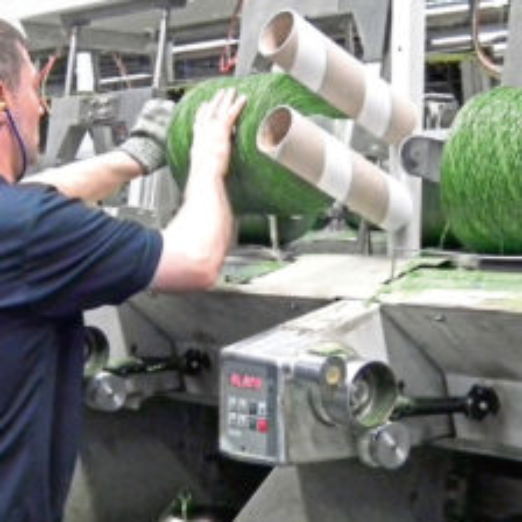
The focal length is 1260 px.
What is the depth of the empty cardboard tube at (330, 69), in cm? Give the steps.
Opposite edges: (266, 24), (413, 134)
Physical size ≈ 26.6 cm
Size in pixels = √((413 - 266)² + (134 - 24)²) = 184 px
Distance from the camera = focal length × physical size / size in pixels = 1260 × 26.6 / 184 = 182.2 cm
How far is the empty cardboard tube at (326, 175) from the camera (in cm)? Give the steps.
Opposite edges: (263, 120), (410, 221)
Physical size ≈ 26.2 cm
Size in pixels = √((410 - 263)² + (221 - 120)²) = 178 px
Distance from the camera = focal length × physical size / size in pixels = 1260 × 26.2 / 178 = 185.5 cm
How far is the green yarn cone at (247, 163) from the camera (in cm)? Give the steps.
Opposite edges: (171, 117), (341, 117)
Physical size ≈ 27.3 cm
Size in pixels = 341 - 171 = 170 px
Distance from the camera = focal length × physical size / size in pixels = 1260 × 27.3 / 170 = 202.3 cm
